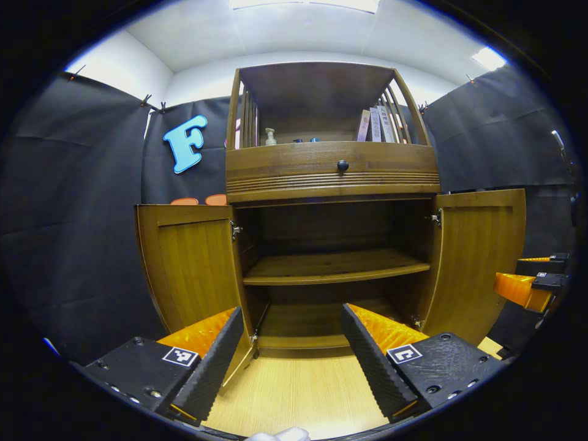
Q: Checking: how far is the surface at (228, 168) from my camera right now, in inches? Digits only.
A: 16.7
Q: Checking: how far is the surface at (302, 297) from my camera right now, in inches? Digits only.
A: 31.1
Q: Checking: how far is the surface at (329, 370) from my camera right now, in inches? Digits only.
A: 16.8
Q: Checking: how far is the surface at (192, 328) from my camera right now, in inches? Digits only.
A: 3.9
